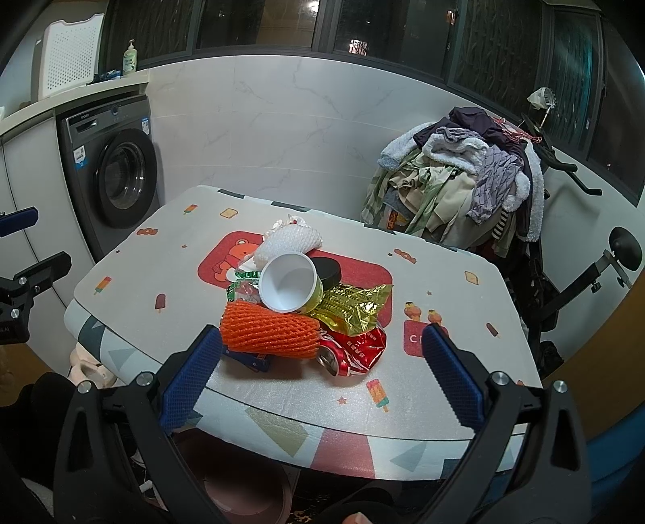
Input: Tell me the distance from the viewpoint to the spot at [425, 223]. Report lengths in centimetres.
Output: Roughly 82.1 cm from the viewpoint.
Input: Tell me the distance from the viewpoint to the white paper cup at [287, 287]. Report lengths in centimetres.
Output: Roughly 35.1 cm from the viewpoint.
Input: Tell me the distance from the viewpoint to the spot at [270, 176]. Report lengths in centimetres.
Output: Roughly 125.8 cm from the viewpoint.
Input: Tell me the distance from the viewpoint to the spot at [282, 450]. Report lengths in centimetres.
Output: Roughly 24.0 cm from the viewpoint.
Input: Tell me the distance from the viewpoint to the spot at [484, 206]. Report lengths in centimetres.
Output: Roughly 70.2 cm from the viewpoint.
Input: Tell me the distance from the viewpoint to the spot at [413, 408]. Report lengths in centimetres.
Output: Roughly 29.3 cm from the viewpoint.
